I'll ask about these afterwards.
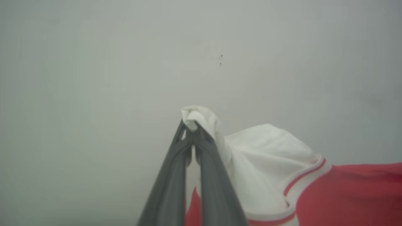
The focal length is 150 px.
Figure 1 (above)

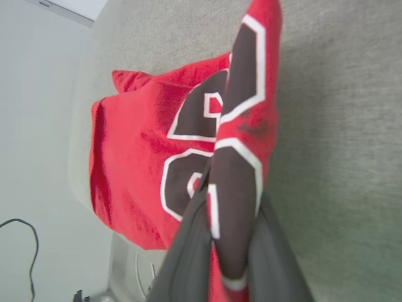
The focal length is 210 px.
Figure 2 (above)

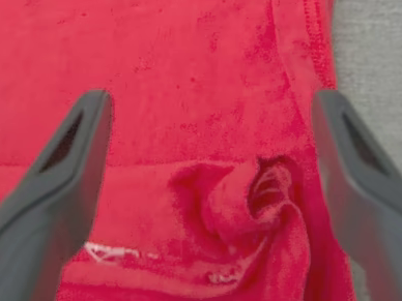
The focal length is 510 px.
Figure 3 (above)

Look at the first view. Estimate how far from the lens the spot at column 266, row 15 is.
0.557 meters
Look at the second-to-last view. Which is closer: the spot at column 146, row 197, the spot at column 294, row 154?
the spot at column 294, row 154
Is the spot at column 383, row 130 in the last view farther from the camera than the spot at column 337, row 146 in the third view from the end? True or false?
false
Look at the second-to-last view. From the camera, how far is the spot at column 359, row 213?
0.089 meters
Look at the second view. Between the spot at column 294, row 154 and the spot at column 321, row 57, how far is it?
0.055 meters
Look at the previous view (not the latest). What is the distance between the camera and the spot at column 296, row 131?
0.111 meters
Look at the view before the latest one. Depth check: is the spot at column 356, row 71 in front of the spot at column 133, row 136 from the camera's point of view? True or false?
true
